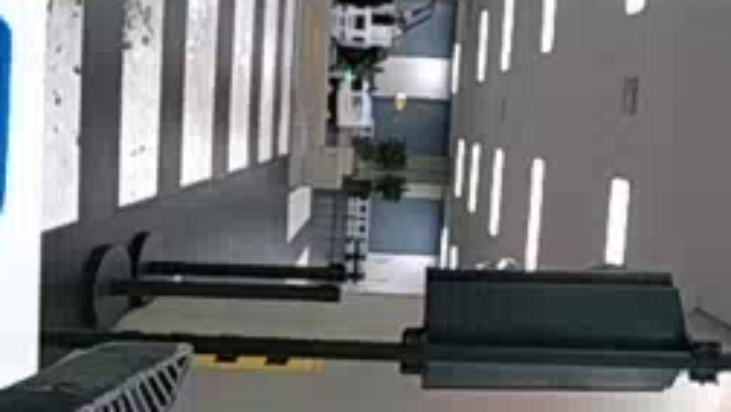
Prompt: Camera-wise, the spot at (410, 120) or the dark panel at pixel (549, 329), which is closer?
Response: It looks like the dark panel at pixel (549, 329) is nearer.

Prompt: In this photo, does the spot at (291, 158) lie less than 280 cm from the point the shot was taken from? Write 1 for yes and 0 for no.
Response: 0

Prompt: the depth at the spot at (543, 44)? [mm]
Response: It's roughly 6312 mm from the lens.

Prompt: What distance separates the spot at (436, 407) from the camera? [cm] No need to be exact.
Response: 236 cm, roughly.

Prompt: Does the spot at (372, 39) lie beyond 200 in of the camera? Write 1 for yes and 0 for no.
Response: 1

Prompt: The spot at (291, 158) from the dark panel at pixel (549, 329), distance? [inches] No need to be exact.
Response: About 196 in.

